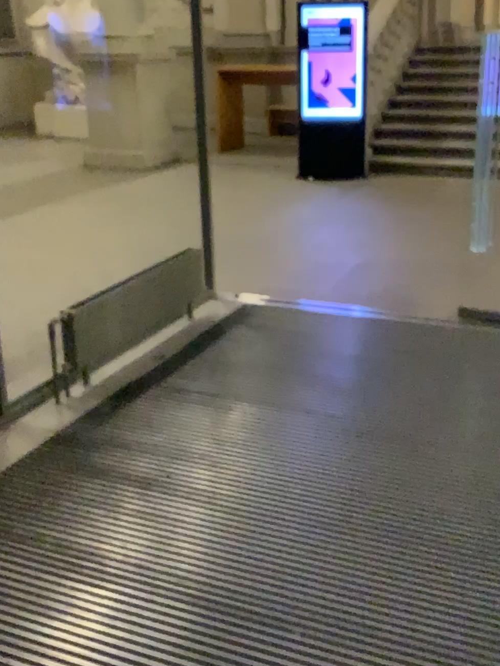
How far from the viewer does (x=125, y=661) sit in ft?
7.29

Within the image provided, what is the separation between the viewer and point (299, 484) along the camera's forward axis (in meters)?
3.01

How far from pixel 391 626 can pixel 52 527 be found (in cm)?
117

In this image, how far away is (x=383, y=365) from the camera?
398 centimetres

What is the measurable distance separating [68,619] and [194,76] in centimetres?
327

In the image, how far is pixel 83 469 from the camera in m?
3.17

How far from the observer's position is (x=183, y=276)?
4.67 metres

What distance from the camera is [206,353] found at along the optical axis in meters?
4.19

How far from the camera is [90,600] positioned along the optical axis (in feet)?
8.05

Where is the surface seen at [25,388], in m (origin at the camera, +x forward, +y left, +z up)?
(3.88, 1.03, -0.25)

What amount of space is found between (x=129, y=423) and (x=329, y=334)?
1301 mm

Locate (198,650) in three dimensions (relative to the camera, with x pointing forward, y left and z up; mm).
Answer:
(2251, 134, -837)

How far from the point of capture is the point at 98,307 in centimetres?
397

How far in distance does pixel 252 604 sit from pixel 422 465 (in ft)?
3.20

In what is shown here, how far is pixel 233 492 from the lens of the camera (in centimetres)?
298

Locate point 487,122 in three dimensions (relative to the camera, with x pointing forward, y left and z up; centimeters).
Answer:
(427, -126, 111)
